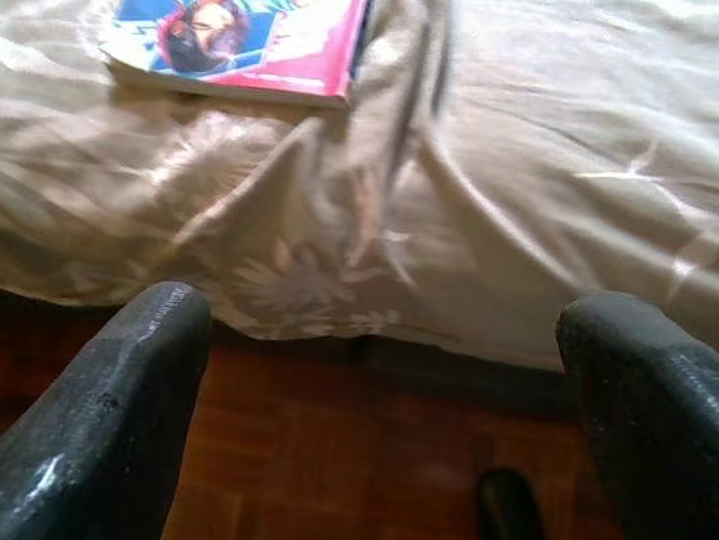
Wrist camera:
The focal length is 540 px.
Q1. What is the depth value of the book at (238, 28)?
A1. 327 millimetres

Q2. What's the distance to pixel (431, 80) from the camera position?
A2. 320 millimetres

Q3. I want to know how far pixel (601, 470) is from the camera.
A3. 87 millimetres

Q4. Straight-line distance, pixel (540, 225) to the book at (238, 28)?
A4. 213 millimetres

Q5. how far away is pixel (102, 76) from the camera in this shot
A5. 325 millimetres

